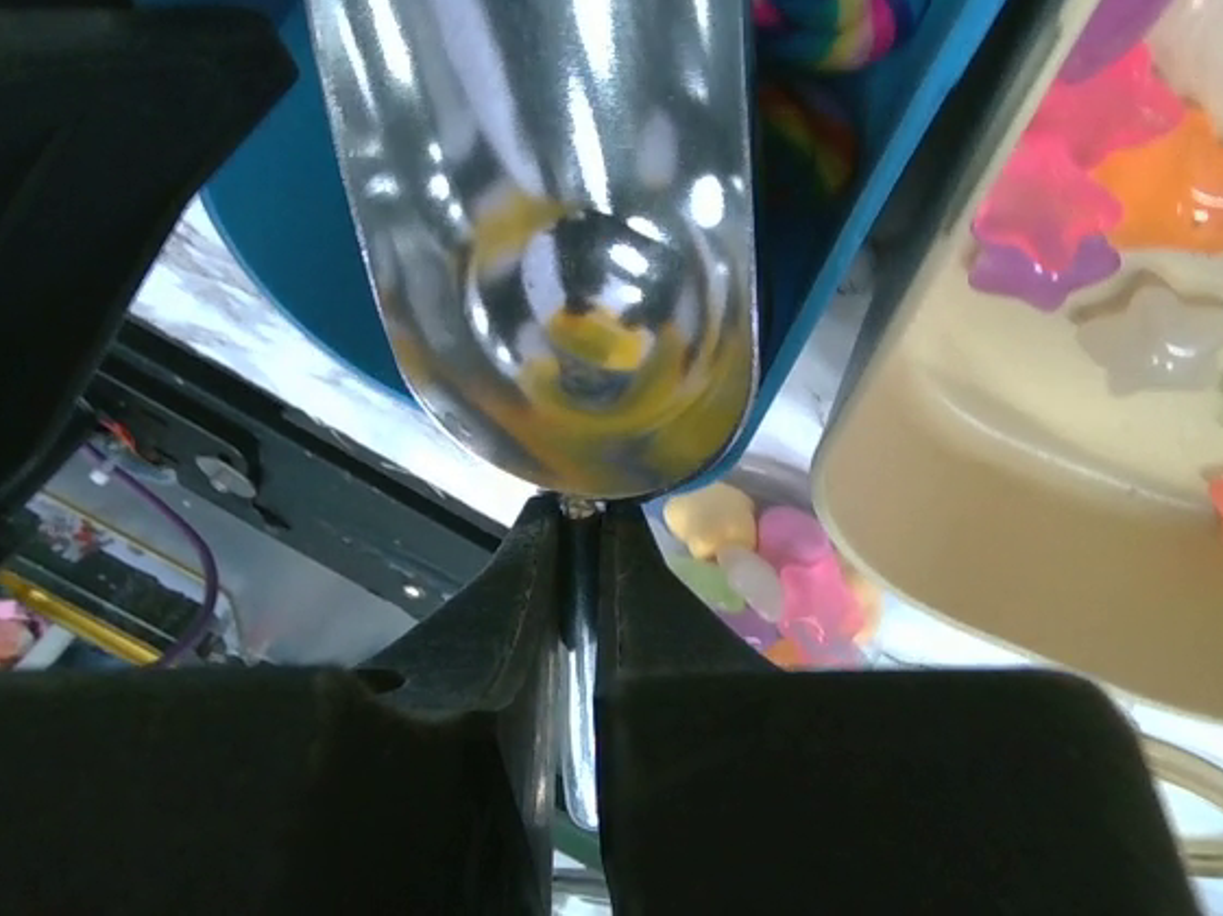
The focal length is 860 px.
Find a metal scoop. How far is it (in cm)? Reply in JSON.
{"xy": [535, 38], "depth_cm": 9.4}
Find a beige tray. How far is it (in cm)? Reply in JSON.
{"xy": [1027, 502], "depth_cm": 16.1}
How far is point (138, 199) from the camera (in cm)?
12.0
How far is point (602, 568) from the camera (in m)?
0.105
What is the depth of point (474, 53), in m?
0.097
